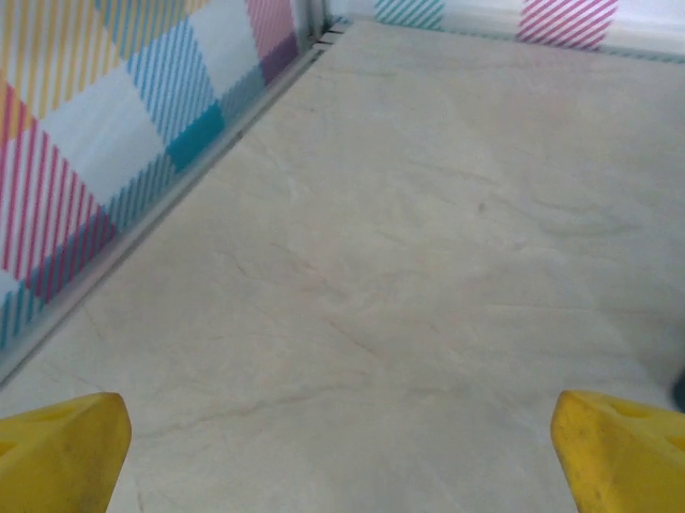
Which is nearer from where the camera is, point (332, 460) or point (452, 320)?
point (332, 460)

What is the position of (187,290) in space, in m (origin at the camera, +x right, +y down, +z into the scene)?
(-0.102, 0.022, 0.289)

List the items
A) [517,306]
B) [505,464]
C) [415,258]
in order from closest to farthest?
[505,464], [517,306], [415,258]

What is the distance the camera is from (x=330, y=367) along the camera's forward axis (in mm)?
246

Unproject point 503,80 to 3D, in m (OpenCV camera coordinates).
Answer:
(0.164, -0.174, 0.408)

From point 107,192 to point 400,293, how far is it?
0.904 ft

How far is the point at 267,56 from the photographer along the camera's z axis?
20.19 inches

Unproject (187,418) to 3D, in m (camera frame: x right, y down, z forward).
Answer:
(-0.083, 0.090, 0.234)

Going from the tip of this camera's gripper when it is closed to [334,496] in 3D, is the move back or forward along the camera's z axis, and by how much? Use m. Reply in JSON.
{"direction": "forward", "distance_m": 0.112}

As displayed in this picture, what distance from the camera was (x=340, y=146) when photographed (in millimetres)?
369

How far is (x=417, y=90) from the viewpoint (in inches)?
16.16

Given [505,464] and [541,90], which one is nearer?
[505,464]

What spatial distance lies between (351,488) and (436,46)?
1.449 feet

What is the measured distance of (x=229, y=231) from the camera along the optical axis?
0.320m

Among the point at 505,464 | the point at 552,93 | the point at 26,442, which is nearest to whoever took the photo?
the point at 26,442

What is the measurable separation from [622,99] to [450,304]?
10.89 inches

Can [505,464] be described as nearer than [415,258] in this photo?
Yes

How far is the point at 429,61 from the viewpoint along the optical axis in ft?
1.449

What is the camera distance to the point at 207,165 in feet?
1.278

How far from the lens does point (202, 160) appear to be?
0.403m

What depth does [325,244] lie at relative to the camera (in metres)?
0.302

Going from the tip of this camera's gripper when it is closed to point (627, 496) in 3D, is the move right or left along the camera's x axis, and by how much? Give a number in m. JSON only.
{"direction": "right", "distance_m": 0.049}

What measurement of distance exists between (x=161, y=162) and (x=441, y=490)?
1.220 ft

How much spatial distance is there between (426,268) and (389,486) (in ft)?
0.442

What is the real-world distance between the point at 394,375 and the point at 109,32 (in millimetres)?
335

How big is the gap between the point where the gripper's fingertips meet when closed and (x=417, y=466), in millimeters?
141

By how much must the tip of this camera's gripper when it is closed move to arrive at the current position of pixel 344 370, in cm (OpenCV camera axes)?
(0.4, 3.0, 15.1)
